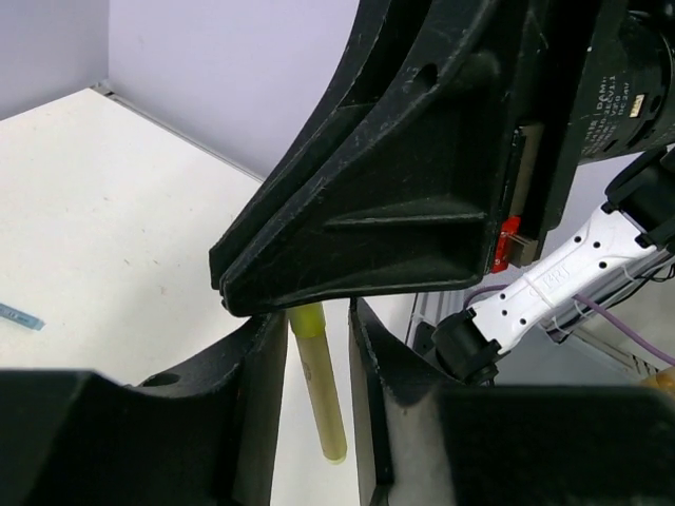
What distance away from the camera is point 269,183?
0.125m

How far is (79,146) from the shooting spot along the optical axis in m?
0.641

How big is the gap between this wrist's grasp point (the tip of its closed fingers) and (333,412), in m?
0.050

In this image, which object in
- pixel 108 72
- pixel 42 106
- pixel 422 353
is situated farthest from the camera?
pixel 108 72

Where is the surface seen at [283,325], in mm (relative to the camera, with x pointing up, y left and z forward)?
(-21, 16, 125)

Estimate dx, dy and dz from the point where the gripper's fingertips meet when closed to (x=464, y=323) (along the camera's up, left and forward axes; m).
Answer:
(-0.064, -0.162, 0.352)

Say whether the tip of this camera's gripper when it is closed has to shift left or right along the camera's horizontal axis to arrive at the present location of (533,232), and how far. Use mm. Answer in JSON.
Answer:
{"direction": "right", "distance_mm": 68}

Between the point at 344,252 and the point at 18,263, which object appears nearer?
the point at 344,252

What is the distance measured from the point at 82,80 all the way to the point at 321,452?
2.463 ft

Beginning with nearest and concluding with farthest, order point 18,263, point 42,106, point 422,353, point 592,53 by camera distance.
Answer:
point 592,53 < point 18,263 < point 422,353 < point 42,106

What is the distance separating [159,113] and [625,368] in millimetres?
1073

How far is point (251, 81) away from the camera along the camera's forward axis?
28.14 inches

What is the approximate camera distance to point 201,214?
25.54 inches

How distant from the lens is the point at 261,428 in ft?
0.302

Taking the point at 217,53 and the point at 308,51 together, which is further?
the point at 217,53

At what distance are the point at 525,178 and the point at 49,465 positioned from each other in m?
0.128

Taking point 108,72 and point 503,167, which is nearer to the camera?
point 503,167

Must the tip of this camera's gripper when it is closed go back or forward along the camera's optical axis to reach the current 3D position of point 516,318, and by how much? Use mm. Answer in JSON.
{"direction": "forward", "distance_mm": 325}

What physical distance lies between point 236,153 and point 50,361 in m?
0.508

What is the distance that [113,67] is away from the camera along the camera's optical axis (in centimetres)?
77.6

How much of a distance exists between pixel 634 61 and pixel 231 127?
735 millimetres

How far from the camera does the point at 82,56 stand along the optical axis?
711mm

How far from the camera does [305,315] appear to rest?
5.49 inches

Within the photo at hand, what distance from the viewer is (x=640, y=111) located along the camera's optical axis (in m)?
0.142

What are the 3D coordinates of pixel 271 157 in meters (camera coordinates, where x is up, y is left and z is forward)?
(0.189, 0.124, 0.795)

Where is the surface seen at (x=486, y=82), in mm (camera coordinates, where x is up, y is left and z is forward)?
(45, -39, 106)

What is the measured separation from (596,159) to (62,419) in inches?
7.31
